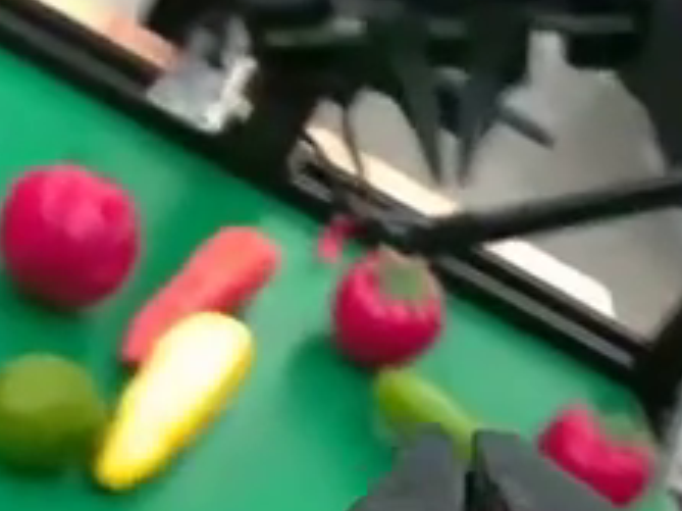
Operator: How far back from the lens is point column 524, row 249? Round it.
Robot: Around 81 cm.
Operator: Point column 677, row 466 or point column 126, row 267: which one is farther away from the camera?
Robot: Point column 677, row 466.
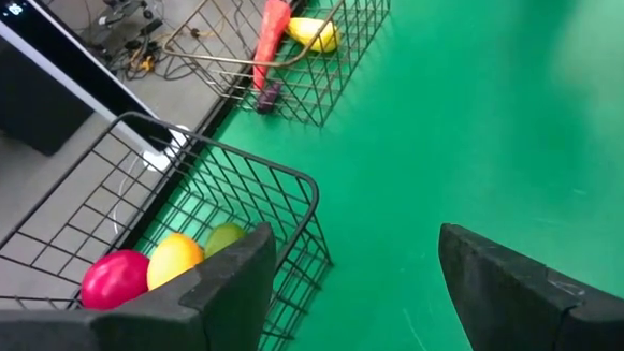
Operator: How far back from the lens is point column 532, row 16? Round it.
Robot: Around 42 cm.
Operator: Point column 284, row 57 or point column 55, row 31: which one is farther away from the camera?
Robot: Point column 55, row 31.
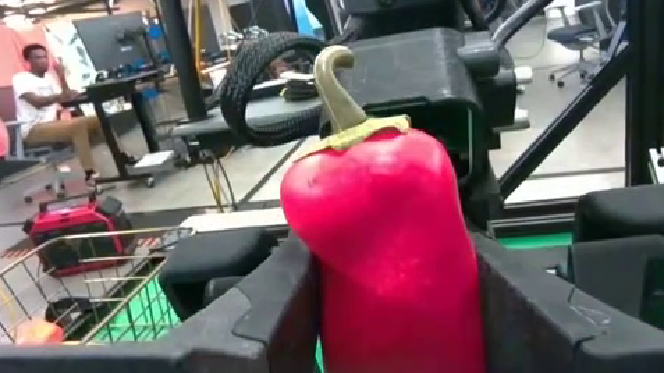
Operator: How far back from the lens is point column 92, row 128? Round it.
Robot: Around 418 cm.
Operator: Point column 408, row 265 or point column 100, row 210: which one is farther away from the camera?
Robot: Point column 100, row 210.
